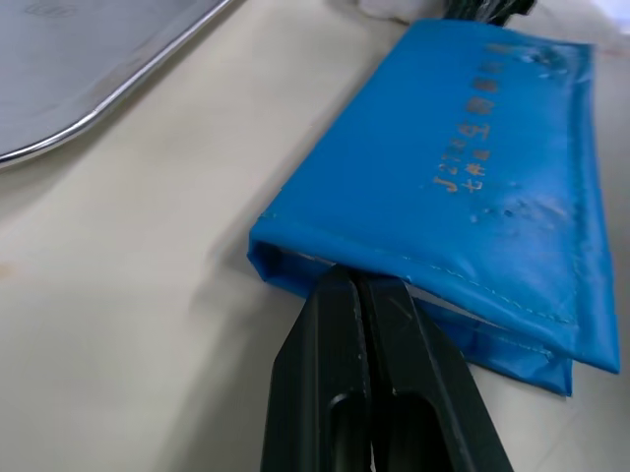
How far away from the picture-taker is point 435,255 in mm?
92

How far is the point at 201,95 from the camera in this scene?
0.17m

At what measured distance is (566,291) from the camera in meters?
0.09

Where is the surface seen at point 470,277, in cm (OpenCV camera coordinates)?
(3.5, 1.0, 8.8)

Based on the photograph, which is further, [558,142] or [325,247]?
[558,142]

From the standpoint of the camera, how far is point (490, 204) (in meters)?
0.10

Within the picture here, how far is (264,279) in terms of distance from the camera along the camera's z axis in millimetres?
106

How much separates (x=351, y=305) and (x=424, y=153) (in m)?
0.07

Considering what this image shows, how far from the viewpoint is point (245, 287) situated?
0.11m

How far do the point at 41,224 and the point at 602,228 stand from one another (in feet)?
0.53

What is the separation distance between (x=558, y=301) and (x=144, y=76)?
170 millimetres

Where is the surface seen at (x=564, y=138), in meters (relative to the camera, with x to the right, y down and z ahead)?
(0.084, -0.033, 0.130)

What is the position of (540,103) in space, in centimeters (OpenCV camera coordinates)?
(8.3, -4.9, 14.2)

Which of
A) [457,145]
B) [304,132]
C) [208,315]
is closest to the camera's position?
[208,315]

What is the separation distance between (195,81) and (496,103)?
12.7cm

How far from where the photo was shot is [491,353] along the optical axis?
97 mm

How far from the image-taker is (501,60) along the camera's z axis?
0.538 ft

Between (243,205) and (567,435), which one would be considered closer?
(567,435)

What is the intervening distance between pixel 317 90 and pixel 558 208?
112 millimetres

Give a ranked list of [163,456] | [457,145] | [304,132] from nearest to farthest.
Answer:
[163,456] → [457,145] → [304,132]

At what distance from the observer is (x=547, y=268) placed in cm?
9.5

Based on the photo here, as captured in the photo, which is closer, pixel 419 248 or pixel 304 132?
pixel 419 248
